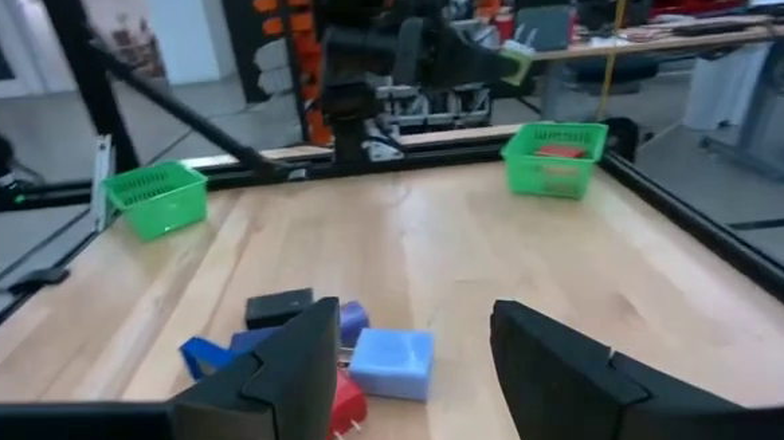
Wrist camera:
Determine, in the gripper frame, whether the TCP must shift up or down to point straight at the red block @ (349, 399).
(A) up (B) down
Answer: B
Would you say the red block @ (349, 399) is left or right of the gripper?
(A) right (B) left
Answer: B
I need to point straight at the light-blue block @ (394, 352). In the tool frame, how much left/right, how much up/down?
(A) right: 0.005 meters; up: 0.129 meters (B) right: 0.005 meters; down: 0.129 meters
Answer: B
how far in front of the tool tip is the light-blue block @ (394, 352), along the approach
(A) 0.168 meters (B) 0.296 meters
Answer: A
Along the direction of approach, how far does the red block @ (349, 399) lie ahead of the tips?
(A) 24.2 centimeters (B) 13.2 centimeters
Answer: B
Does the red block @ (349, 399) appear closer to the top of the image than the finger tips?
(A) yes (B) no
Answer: B
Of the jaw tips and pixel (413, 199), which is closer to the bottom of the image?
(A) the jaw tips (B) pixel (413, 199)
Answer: A
